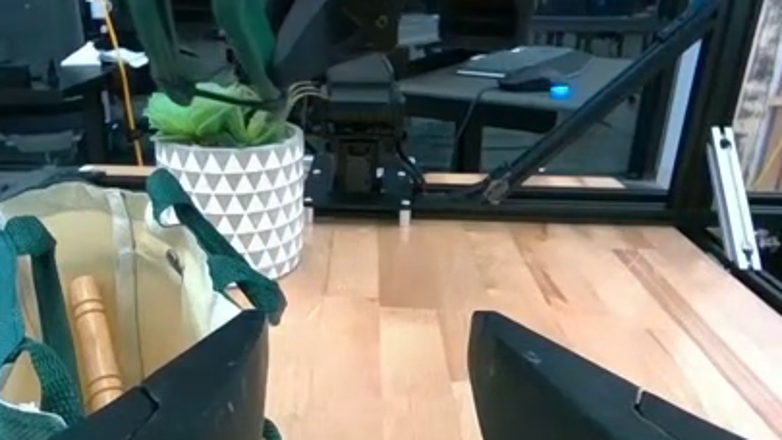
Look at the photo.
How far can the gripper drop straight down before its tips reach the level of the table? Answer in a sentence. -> I'd estimate 20.4 cm.
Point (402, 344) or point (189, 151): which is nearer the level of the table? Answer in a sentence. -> It's point (402, 344).
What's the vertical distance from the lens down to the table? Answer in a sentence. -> The camera is at 26.3 cm.
